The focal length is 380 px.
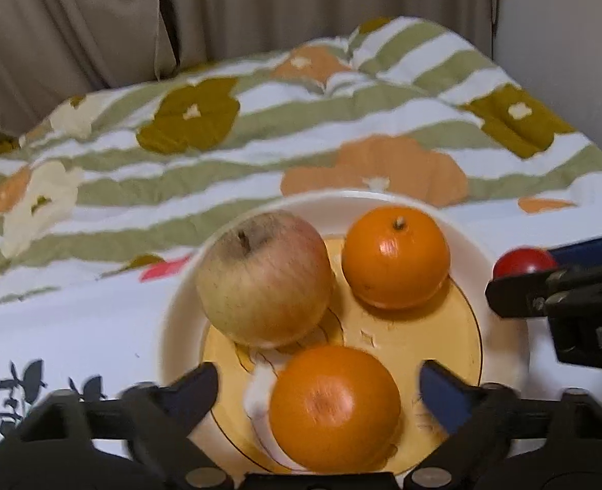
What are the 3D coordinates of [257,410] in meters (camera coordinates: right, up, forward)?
(-0.024, -0.087, 0.189)

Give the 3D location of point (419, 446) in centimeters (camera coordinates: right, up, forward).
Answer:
(5.8, -9.7, 16.1)

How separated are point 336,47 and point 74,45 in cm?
83.3

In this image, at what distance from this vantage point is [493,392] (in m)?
0.093

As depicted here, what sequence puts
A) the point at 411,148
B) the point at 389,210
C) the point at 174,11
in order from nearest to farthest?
1. the point at 389,210
2. the point at 411,148
3. the point at 174,11

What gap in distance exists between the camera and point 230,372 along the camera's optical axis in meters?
0.207

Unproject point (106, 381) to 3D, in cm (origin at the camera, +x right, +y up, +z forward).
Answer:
(-13.1, -8.7, 21.9)

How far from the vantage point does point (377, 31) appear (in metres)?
0.902

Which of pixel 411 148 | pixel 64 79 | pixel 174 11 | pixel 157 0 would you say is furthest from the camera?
pixel 64 79

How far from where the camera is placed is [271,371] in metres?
0.204

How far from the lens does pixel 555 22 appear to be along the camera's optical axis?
74.2cm

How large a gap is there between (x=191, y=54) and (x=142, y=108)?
271 mm

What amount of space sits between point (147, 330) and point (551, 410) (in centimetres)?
23.9

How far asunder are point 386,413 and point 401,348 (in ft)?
0.209

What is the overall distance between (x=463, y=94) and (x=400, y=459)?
0.815m

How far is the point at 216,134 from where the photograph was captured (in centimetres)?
73.5

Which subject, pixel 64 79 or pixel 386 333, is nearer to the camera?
pixel 386 333

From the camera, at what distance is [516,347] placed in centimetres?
16.2

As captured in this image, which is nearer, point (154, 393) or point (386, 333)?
point (154, 393)

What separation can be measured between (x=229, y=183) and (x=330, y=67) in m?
0.493

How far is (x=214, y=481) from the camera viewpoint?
58 millimetres

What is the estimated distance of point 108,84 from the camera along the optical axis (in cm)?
104.3

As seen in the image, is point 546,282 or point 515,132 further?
point 515,132
